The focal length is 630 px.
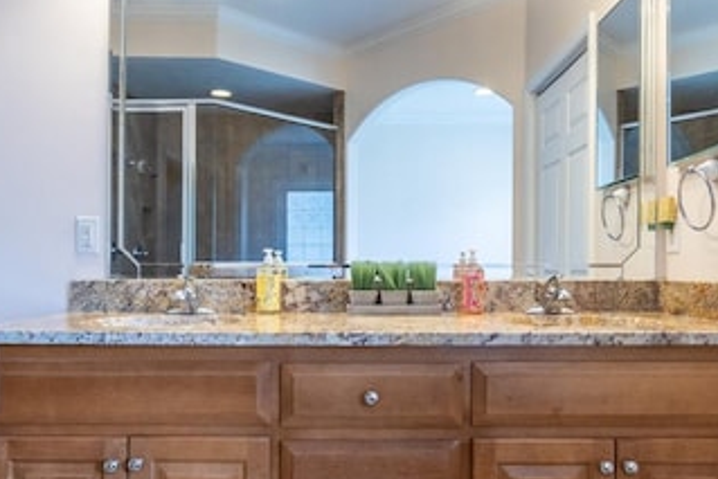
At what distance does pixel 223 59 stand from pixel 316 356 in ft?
3.58

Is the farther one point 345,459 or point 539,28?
point 539,28

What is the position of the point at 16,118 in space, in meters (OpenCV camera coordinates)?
(-1.01, -0.35, 1.98)

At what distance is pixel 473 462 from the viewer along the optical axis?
4.28ft

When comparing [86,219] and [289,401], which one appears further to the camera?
[86,219]

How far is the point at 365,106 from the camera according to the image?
6.47 feet

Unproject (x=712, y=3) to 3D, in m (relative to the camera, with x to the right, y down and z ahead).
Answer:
(0.89, -0.59, 1.57)

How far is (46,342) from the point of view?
53.7 inches

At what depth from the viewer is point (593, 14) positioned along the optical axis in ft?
6.34

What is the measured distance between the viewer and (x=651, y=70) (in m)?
1.88

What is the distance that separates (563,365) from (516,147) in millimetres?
827

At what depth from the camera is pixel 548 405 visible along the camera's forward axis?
1.30 m

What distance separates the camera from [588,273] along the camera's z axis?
1.89m

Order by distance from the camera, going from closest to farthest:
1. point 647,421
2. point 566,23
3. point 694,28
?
point 647,421
point 694,28
point 566,23

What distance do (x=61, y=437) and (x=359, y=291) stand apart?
84 cm

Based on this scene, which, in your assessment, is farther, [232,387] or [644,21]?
[644,21]

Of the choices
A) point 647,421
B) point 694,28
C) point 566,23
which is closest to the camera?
point 647,421

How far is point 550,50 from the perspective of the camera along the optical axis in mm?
1948

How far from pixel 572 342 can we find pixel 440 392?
0.30m

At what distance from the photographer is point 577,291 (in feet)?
6.13

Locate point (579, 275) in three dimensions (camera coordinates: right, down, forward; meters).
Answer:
(0.68, 0.11, 1.89)

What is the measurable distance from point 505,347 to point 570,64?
1049 mm

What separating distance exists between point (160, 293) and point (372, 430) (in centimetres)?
89
